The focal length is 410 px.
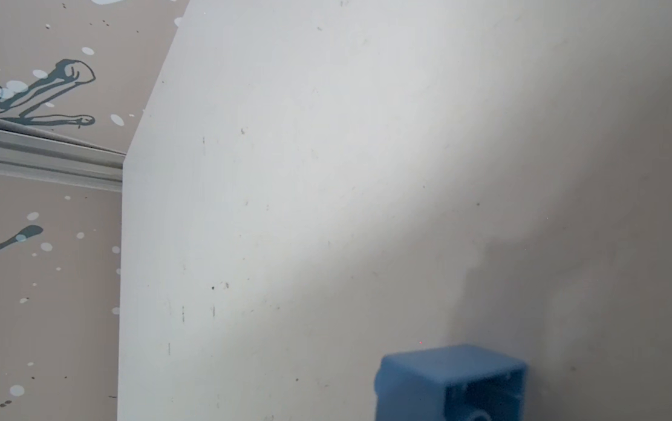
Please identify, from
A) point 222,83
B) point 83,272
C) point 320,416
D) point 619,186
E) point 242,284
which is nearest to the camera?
point 619,186

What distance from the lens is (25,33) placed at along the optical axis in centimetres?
49.9

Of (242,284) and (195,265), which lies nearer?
(242,284)

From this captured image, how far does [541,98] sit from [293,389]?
0.462ft

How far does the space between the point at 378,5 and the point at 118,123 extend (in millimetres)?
542

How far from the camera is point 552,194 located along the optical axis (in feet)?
0.28

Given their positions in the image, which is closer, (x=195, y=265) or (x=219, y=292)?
(x=219, y=292)

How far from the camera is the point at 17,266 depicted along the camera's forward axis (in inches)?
22.73

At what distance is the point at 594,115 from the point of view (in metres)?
0.08

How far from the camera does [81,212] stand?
637 millimetres

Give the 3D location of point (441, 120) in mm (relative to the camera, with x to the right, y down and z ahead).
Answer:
(32, -25, 119)

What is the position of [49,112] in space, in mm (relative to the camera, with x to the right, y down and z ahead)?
(-335, -107, 596)

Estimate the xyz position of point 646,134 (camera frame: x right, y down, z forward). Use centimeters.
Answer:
(6.1, -1.4, 7.1)

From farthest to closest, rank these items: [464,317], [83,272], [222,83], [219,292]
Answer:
[83,272], [222,83], [219,292], [464,317]

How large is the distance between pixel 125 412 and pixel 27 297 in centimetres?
22.8

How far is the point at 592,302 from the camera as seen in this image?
0.07 metres

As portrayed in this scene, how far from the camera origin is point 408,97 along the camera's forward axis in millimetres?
133

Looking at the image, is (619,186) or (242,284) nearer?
(619,186)

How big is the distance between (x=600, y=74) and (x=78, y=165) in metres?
0.68

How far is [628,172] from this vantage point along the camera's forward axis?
0.07m

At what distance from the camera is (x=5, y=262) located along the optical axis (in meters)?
0.57

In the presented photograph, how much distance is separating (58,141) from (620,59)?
0.69m

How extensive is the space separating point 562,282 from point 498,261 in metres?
0.02
